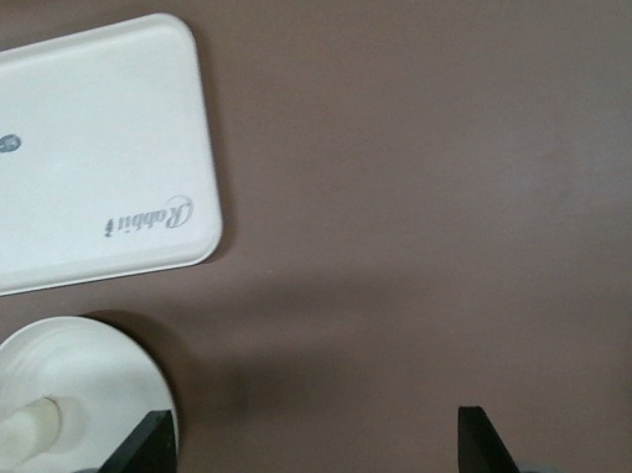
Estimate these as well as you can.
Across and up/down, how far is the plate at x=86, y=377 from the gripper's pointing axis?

227 millimetres to the left, 95 millimetres down

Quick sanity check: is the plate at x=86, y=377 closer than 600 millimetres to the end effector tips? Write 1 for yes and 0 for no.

1

